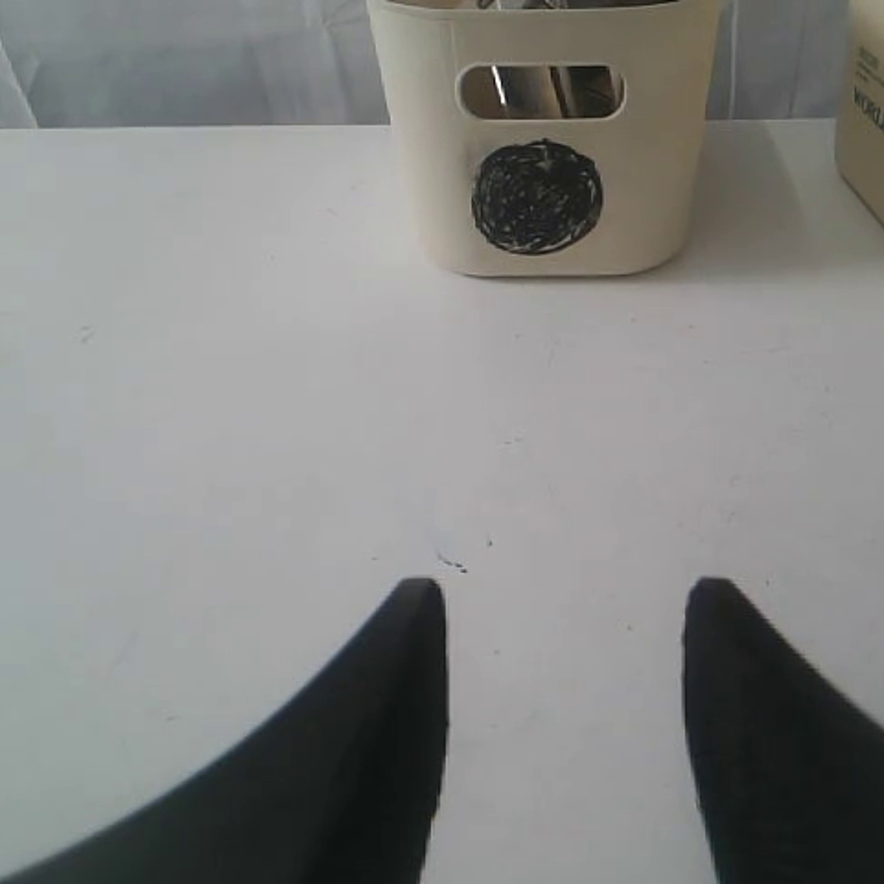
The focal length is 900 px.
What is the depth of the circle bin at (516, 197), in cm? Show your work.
Physical size ≈ 15.6 cm
Opposite edges: (395, 138), (702, 138)
Size in the image = 702 - 395 = 307 px
Distance from the camera = focal length · physical size / size in the image = 900 · 15.6 / 307 = 45.7 cm
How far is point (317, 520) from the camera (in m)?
0.353
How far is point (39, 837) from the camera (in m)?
0.253
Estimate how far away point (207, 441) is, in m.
0.395
